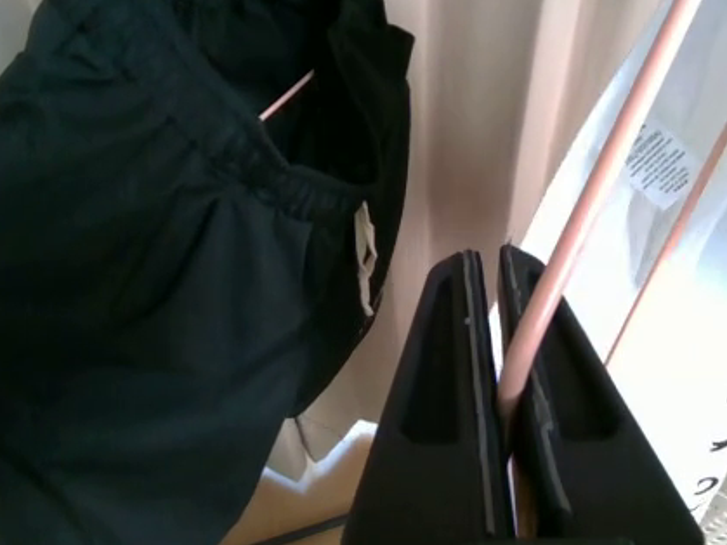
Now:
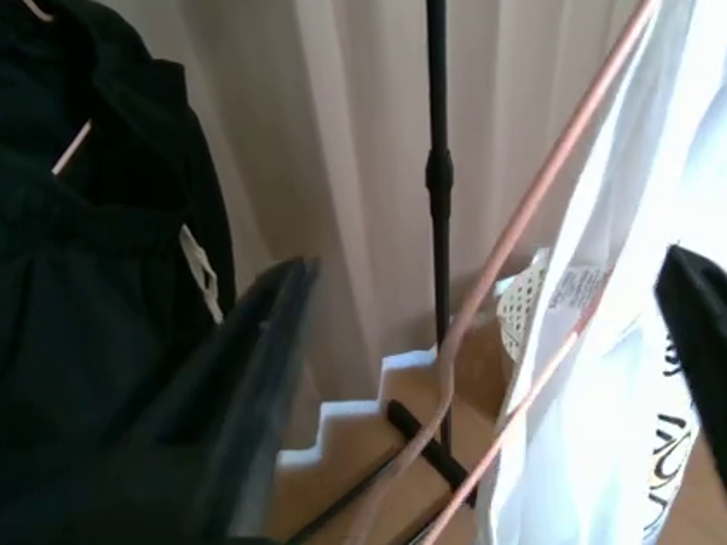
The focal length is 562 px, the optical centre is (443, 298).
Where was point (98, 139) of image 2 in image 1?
[313, 93]
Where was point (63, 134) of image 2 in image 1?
[284, 81]
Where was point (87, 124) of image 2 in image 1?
[309, 74]
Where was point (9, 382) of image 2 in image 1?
[160, 313]
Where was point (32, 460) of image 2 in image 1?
[156, 392]
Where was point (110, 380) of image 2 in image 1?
[248, 336]
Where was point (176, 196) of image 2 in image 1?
[366, 170]
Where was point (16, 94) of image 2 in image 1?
[256, 33]
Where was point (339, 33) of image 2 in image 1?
[574, 41]
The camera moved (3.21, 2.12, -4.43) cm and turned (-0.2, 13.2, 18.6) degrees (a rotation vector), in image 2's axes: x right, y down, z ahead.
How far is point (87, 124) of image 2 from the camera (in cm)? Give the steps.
Same point in image 1: (309, 74)
Lens distortion: small
Without the rotation = (309, 74) rotated by (0.2, -13.2, -18.6) degrees = (88, 131)
Parallax in y = 131 - 124 = 7 px, too small to triangulate
Depth by eye ≈ 44.4 cm
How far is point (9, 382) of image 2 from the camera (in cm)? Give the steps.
Same point in image 1: (160, 313)
Lens distortion: small
Without the rotation = (160, 313) rotated by (0.2, -13.2, -18.6) degrees = (-1, 440)
Parallax in y = 440 - 382 = 58 px
Pixels from centre = 440 - 298 = 142 px
Depth = (focal length * move down - pixels from centre * move ahead) / parallax = (562 * 2.12 - 142 * (-4.43)) / 58 = (1191.44 - (-629.06)) / 58 = 1820.5 / 58 = 31.4 cm
